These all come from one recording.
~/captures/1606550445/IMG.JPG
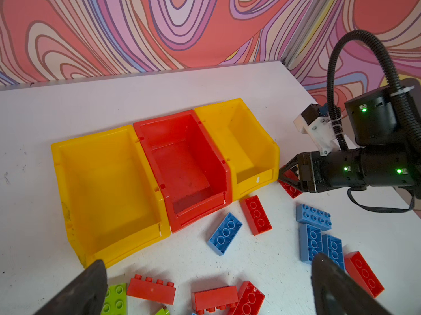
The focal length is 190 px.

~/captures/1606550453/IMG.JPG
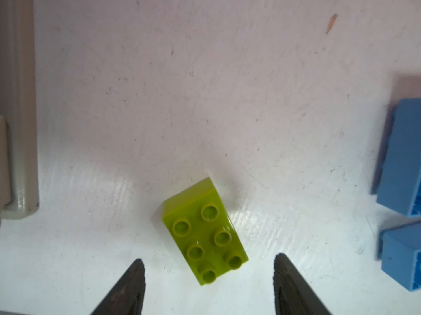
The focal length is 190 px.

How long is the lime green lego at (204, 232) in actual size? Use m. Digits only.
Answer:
0.050
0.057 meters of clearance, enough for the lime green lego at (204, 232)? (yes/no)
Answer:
Yes.
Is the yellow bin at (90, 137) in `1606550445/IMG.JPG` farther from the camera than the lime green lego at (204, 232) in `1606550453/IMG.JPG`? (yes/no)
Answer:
Yes.
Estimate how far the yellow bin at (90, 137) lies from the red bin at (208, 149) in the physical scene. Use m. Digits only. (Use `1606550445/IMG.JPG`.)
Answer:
0.196
